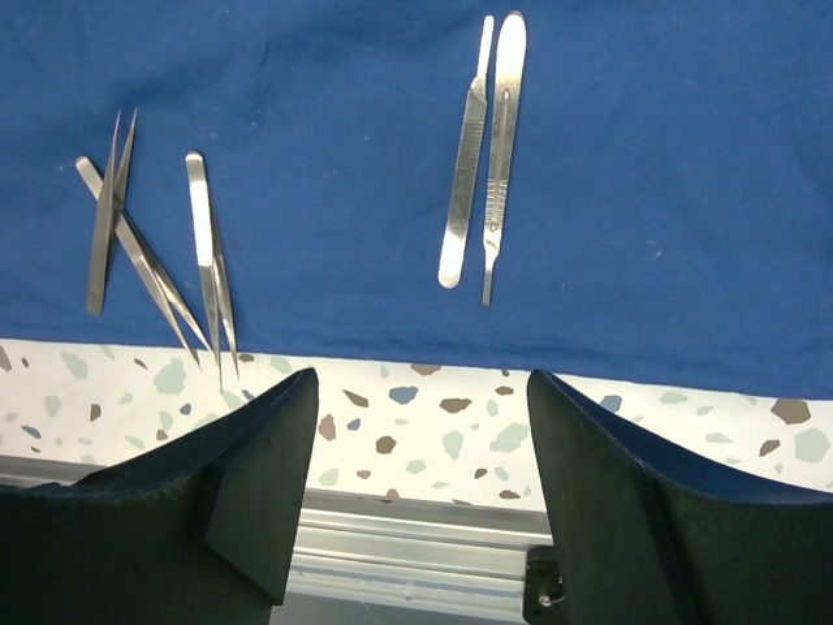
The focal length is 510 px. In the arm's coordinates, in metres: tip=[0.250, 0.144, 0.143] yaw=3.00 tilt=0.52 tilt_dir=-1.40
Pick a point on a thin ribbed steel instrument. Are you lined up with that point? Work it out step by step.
Thin ribbed steel instrument: pixel (513, 31)
Spot straight below the gripper: (466, 266)
Error right in the image ≈ 0.017 m
Error up in the image ≈ 0.106 m
Image right, in the arm's axes = (cos(yaw), sin(yaw)) = (cos(3.00), sin(3.00)) = (-0.990, 0.141)
Image up, in the arm's axes = (-sin(yaw), cos(yaw)) = (-0.141, -0.990)
Move = error right · image right + error up · image up = 0.017 · (-0.990, 0.141) + 0.106 · (-0.141, -0.990) = (-0.032, -0.103) m
New position = tip + move = (0.250, 0.144) + (-0.032, -0.103) = (0.218, 0.041) m
Length of the move = √((-0.032)² + (-0.103)²) = 0.108 m
Lined up (within 0.02 m)? 0.108 ≥ 0.02, so no
